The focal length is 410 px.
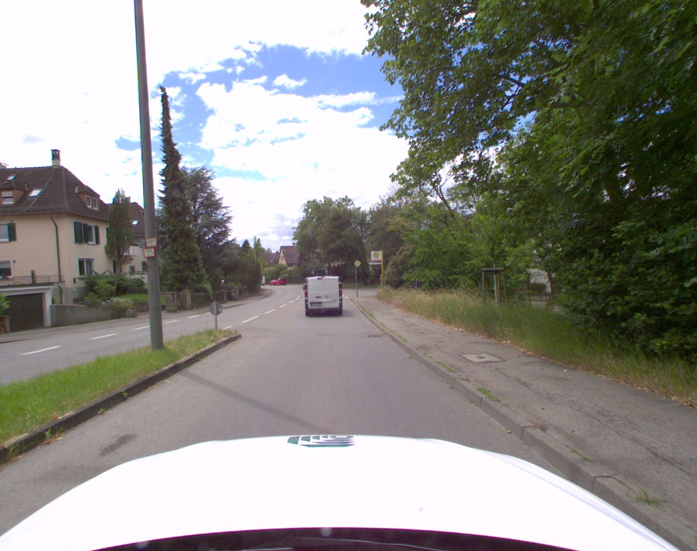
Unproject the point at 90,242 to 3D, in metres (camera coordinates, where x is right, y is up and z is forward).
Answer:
(-21.62, 2.71, 32.06)

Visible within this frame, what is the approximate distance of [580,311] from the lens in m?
7.19

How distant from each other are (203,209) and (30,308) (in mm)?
23897

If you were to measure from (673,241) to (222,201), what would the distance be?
45.7m

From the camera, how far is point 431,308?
48.5 ft

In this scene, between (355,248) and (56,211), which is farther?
(355,248)

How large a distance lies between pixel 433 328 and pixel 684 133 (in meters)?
7.58

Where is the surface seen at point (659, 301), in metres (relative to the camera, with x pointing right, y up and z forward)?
(3.86, -0.33, 5.44)

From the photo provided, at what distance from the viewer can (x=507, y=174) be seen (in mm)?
11218

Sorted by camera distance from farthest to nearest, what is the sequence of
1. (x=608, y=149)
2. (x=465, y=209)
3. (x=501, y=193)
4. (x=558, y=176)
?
(x=465, y=209)
(x=501, y=193)
(x=558, y=176)
(x=608, y=149)

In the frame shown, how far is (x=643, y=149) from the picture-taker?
19.5 ft

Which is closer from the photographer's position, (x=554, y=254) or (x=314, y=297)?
(x=554, y=254)

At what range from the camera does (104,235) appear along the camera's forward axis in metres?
29.3

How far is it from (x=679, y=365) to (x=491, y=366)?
223 cm

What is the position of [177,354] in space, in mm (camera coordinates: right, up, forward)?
(-3435, -1555, 7788)

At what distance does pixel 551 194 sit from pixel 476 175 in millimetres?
3331

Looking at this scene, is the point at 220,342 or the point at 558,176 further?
the point at 220,342

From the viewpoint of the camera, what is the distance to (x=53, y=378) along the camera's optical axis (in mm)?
5626

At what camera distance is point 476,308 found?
37.6 feet

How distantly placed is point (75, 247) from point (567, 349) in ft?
111

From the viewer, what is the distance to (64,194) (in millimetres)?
30088

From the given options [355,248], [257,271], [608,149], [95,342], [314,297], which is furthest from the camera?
[355,248]

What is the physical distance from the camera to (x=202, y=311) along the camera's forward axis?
27.1m
